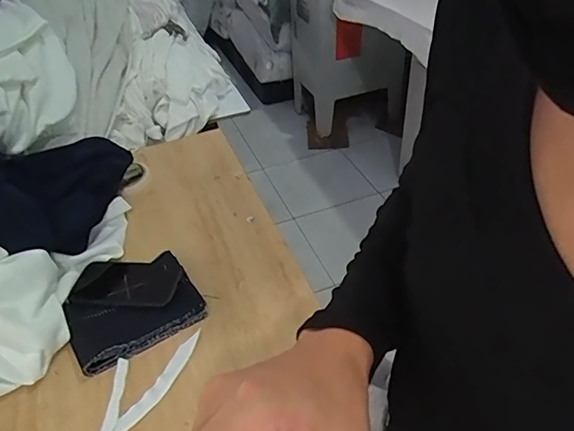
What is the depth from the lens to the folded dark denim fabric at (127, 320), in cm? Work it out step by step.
Edges: (69, 343), (191, 282)
Real span across the view ~ 18.9 cm
Span in pixels = sqrt((191 - 69)**2 + (343 - 282)**2) = 136 px
Focal length ~ 480 px
Distance from the camera = focal length * real span / span in pixels = 480 * 18.9 / 136 = 66.7 cm
